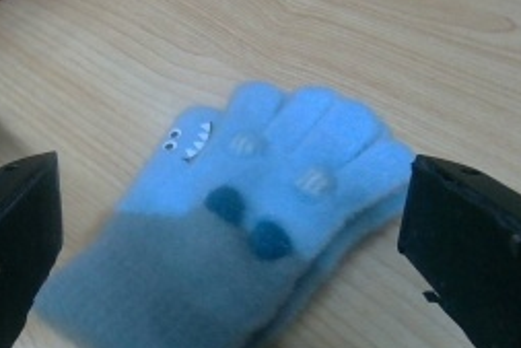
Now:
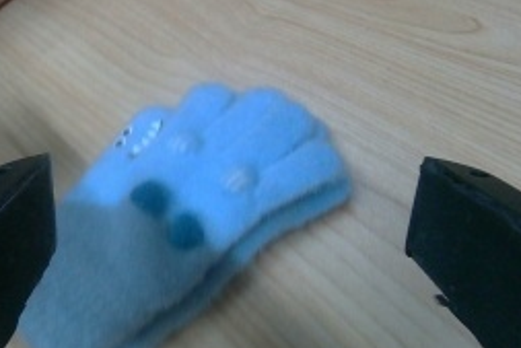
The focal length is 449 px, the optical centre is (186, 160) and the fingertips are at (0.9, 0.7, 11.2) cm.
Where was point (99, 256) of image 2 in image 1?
[180, 271]
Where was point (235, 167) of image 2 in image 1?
[311, 169]
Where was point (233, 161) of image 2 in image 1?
[306, 162]
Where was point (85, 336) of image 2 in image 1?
out of view
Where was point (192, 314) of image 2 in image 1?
[280, 329]
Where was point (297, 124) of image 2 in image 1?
[364, 123]
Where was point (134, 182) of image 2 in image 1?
[202, 187]
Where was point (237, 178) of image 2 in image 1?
[316, 180]
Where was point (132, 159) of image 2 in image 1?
[189, 163]
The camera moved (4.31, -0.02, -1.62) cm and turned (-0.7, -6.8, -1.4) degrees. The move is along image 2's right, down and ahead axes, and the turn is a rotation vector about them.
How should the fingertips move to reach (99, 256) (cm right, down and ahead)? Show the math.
Match in image 1: (180, 271)
Lens distortion: small
Without the rotation = (180, 271) rotated by (0.7, 6.8, 1.4) degrees = (231, 266)
Shift in x = 231 - 99 = 132 px
Pixels from centre = 231 - 186 = 45 px
Depth = (focal length * move right - pixels from centre * move ahead) / shift = (449 * 4.31 - 45 * (-1.62)) / 132 = (1935.19 - (-72.9)) / 132 = 2008.09 / 132 = 15.2 cm
Right of the camera = (x - centre x) * depth / focal length = (99 - 186) * 15.2 / 449 = -2.9 cm
Down from the camera = (y - centre y) * depth / focal length = (256 - 160) * 15.2 / 449 = 3.2 cm
Offset = (right, down, depth) - fingertips = (-2.9, 3.2, 15.2) - (0.9, 0.7, 11.2) = (-3.8, 2.5, 4.0) cm
Between the fingers? no
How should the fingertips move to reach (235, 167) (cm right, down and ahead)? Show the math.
Match in image 1: (311, 169)
Lens distortion: small
Without the rotation = (311, 169) rotated by (0.7, 6.8, 1.4) degrees = (370, 168)
Shift in x = 370 - 235 = 135 px
Pixels from centre = 370 - 186 = 184 px
Depth = (focal length * move right - pixels from centre * move ahead) / shift = (449 * 4.31 - 184 * (-1.62)) / 135 = (1935.19 - (-298.08)) / 135 = 2233.27 / 135 = 16.5 cm
Right of the camera = (x - centre x) * depth / focal length = (235 - 186) * 16.5 / 449 = 1.8 cm
Down from the camera = (y - centre y) * depth / focal length = (167 - 160) * 16.5 / 449 = 0.3 cm
Offset = (right, down, depth) - fingertips = (1.8, 0.3, 16.5) - (0.9, 0.7, 11.2) = (0.9, -0.4, 5.3) cm
Between the fingers? no
